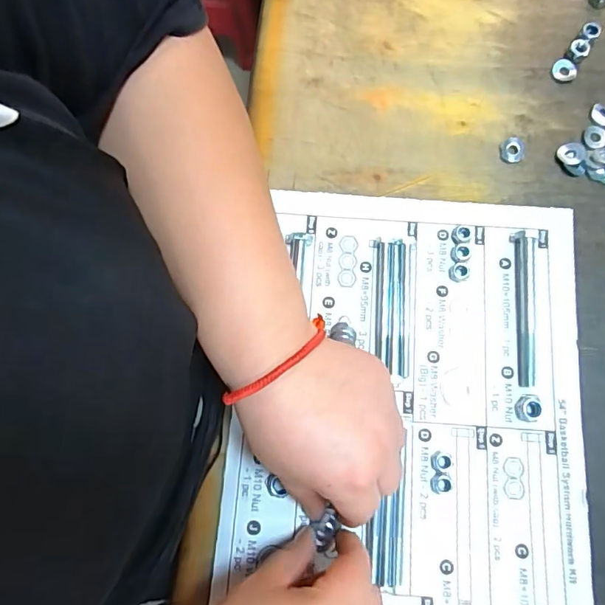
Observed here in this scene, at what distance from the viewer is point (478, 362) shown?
0.334 meters

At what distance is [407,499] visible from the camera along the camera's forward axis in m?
0.317

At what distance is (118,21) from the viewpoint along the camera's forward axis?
0.218 meters

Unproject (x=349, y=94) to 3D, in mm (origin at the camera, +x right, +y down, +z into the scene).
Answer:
(39, -174, 390)

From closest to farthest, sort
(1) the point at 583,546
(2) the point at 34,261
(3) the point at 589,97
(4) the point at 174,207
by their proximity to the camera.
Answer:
1. (2) the point at 34,261
2. (4) the point at 174,207
3. (1) the point at 583,546
4. (3) the point at 589,97

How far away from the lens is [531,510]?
31.1 cm

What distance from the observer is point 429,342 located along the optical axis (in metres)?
0.338

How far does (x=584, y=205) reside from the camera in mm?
362

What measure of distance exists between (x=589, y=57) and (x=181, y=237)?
38.1 centimetres

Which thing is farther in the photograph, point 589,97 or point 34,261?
point 589,97

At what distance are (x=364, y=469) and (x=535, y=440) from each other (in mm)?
153

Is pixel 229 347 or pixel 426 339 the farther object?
pixel 426 339

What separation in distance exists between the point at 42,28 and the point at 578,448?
1.244ft

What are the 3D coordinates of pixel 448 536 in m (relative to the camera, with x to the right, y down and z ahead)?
(0.096, 0.153, 0.311)

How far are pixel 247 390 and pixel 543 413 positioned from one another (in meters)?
0.212

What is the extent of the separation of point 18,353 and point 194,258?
3.98 inches

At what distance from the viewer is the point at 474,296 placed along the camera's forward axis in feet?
1.128

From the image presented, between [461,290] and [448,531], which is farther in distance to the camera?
[461,290]

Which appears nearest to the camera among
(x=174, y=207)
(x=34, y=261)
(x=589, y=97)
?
(x=34, y=261)

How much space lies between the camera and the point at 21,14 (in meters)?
0.171

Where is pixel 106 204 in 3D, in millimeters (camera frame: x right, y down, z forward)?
(-80, -40, 194)

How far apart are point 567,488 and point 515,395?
0.067 m

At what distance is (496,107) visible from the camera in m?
0.383
